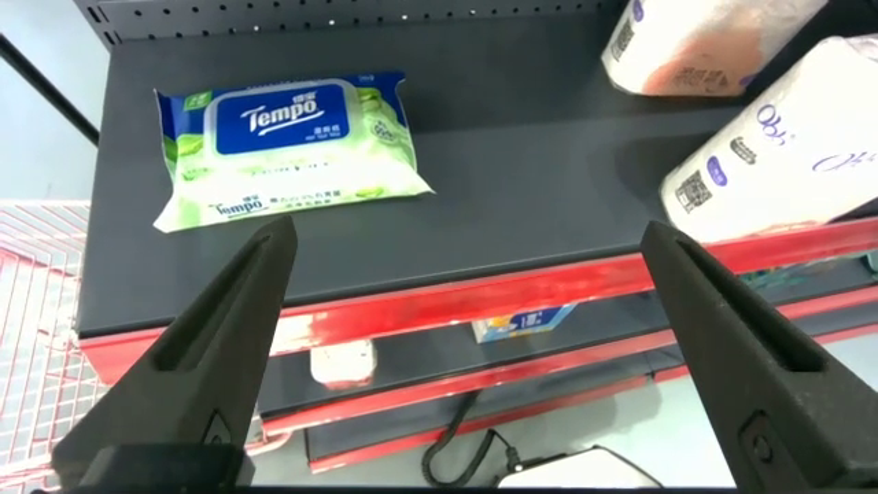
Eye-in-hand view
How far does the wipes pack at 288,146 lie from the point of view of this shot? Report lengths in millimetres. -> I'd estimate 308 millimetres.
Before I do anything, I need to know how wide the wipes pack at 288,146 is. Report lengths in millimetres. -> Close to 96 millimetres.
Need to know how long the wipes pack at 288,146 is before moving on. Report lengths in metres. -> Around 0.178 metres, longest side.
